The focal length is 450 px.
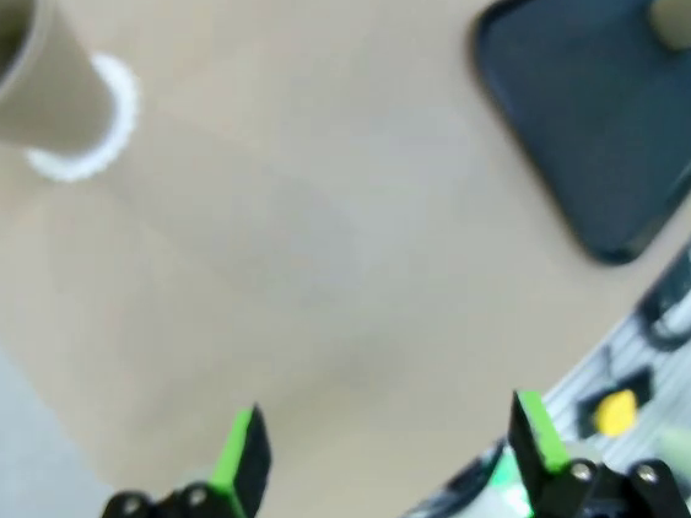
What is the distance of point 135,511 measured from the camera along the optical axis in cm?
8.2

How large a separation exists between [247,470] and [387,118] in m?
0.28

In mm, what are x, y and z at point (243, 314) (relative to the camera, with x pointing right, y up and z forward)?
(-74, -40, 317)

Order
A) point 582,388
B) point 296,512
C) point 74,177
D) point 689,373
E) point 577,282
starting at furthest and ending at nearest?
1. point 689,373
2. point 582,388
3. point 577,282
4. point 296,512
5. point 74,177

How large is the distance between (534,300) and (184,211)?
0.29 m

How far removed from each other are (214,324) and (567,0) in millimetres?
436

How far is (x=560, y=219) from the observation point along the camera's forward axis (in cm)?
35.9

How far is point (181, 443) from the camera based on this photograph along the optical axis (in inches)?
12.20

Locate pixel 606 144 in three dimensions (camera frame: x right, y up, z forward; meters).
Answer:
(0.246, 0.108, 0.364)

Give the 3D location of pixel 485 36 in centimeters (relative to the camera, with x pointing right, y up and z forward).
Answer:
(11.8, 18.9, 33.5)

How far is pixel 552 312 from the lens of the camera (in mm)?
360

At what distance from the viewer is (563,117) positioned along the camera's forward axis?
354mm

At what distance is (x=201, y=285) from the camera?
1.023 ft

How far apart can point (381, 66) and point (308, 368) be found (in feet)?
0.78

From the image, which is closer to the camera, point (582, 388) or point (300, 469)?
point (300, 469)

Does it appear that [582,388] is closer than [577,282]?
No

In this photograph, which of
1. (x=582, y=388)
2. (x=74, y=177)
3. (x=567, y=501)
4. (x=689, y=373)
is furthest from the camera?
(x=689, y=373)

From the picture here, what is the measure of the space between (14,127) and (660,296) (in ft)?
2.43

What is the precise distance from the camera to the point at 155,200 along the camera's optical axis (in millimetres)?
304

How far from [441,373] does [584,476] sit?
0.859ft

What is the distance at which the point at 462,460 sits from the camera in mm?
349

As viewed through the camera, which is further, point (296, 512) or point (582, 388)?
point (582, 388)

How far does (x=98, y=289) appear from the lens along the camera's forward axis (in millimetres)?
298
